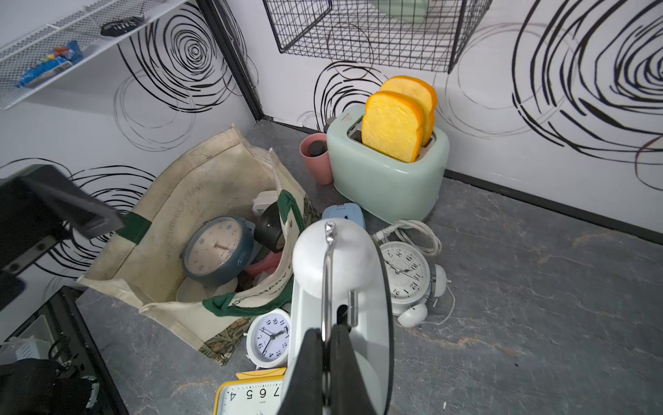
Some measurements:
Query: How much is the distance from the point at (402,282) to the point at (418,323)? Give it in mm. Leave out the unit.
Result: 62
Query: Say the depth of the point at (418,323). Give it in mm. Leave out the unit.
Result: 362
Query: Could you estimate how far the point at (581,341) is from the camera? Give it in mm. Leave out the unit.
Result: 337
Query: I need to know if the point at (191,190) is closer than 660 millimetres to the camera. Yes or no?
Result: Yes
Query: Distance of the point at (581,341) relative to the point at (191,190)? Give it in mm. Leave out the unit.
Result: 666
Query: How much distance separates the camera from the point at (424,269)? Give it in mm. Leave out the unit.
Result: 393
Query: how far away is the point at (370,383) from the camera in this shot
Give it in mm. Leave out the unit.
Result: 102
